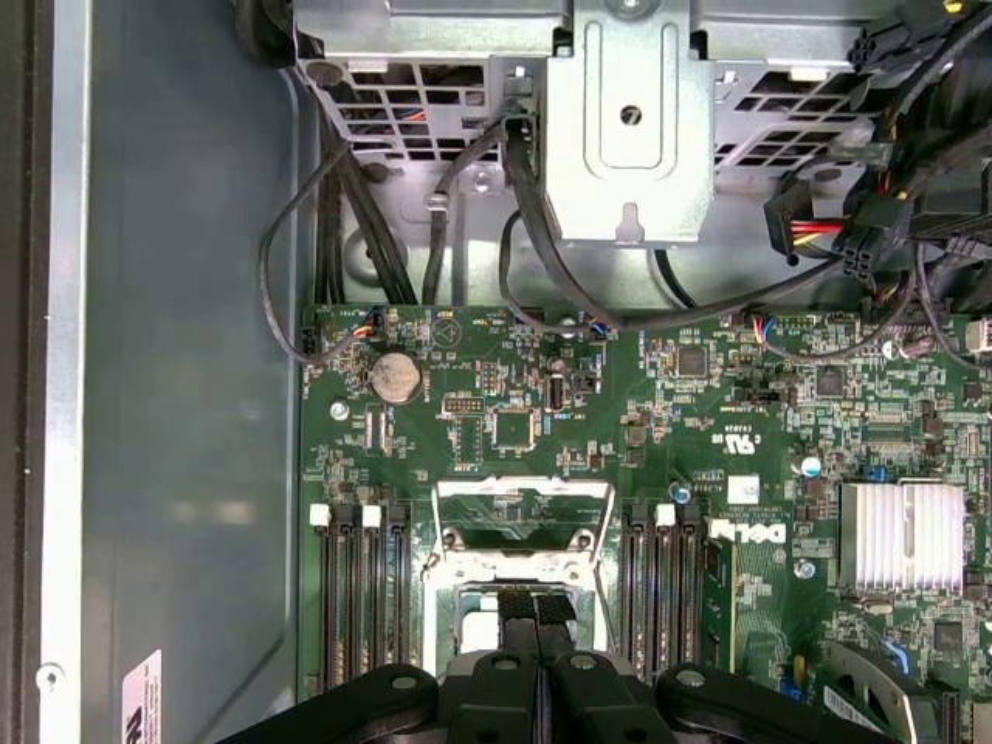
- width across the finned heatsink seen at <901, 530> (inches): 1.9
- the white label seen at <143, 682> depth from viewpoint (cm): 14.6
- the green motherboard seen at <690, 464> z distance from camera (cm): 25.5
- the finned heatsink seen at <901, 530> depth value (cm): 24.5
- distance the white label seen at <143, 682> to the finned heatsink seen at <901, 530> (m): 0.268
